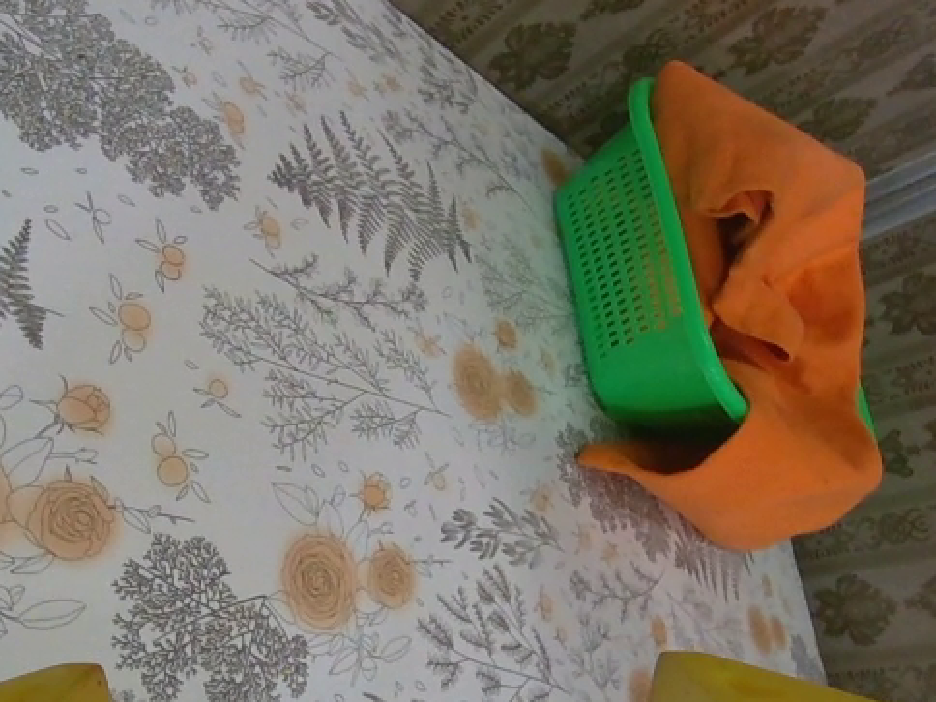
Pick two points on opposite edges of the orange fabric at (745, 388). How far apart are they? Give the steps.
True span ≈ 28.1 cm
Opposite edges: (715, 540), (797, 131)
Apparent span = √((797 - 715)² + (540 - 131)²) = 417 px
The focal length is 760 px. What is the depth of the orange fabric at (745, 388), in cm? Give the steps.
Depth = focal length · true span / apparent span = 760 · 28.1 / 417 = 51.2 cm
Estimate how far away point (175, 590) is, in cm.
26.3
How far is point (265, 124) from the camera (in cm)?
37.6
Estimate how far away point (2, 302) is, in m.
0.252
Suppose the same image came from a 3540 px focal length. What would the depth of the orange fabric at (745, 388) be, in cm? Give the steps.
Depth = focal length · true span / apparent span = 3540 · 28.1 / 417 = 238.5 cm
